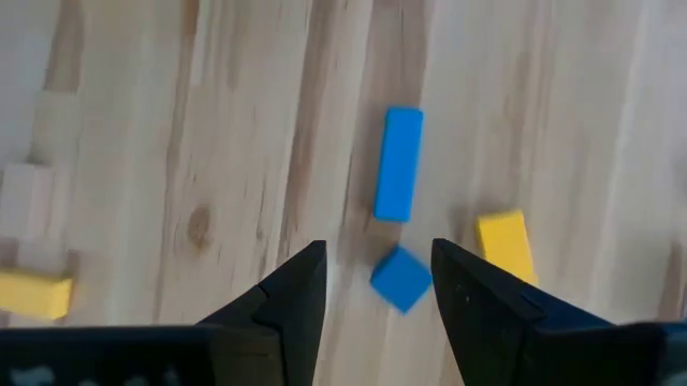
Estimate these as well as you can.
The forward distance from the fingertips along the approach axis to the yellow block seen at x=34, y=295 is 0.124 meters.
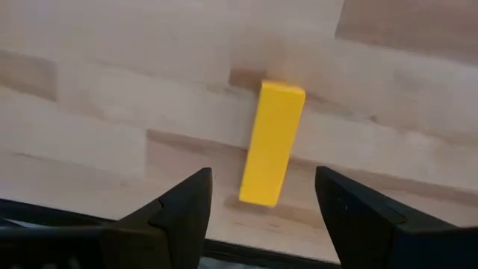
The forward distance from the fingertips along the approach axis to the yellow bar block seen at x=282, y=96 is 0.056 meters.
